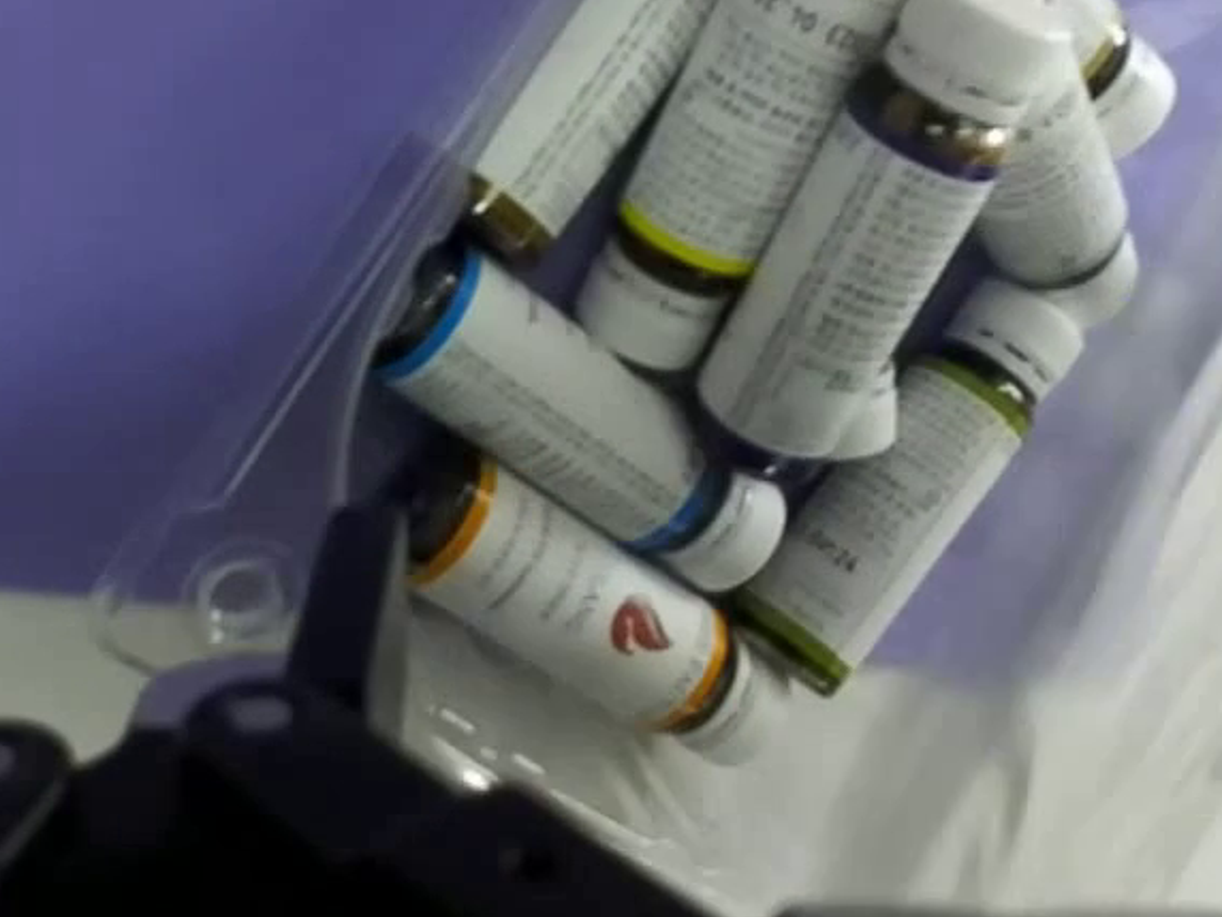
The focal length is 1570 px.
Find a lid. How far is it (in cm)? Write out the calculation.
Location: (716, 561)
Edge pixels: (692, 583), (775, 488)
Size in pixels = √((775 - 692)² + (583 - 488)²) = 126 px
True size ≈ 2.1 cm
Distance = focal length × true size / size in pixels = 1570 × 2.1 / 126 = 26.2 cm
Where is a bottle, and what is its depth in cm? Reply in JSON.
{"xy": [603, 73], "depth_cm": 22.4}
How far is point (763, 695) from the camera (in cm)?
26.7
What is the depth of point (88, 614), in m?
0.237
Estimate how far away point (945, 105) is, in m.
0.209
